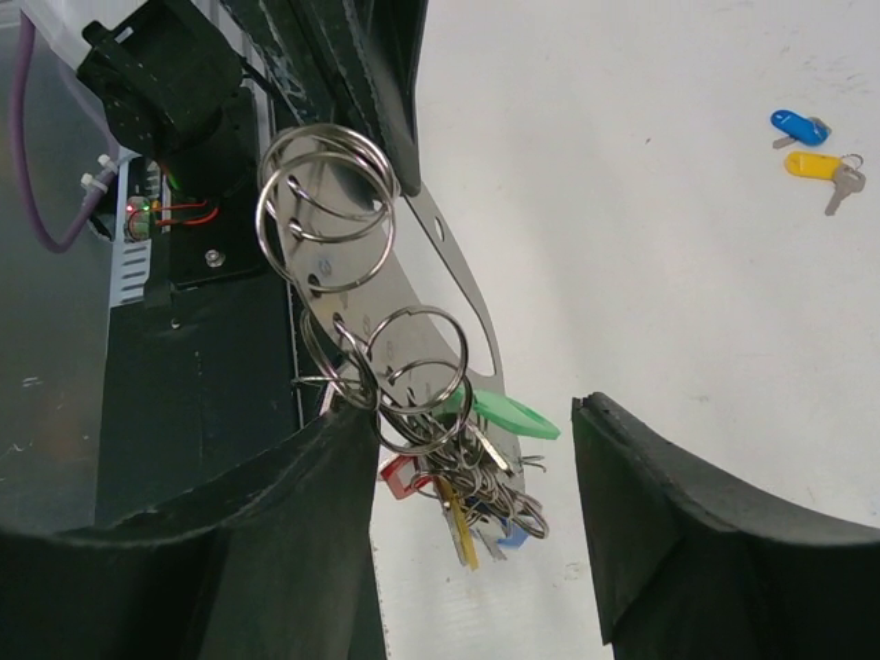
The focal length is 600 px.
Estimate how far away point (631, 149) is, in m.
0.495
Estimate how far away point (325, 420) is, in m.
0.120
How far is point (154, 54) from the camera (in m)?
0.370
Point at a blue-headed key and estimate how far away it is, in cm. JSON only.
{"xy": [806, 129], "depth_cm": 49.7}
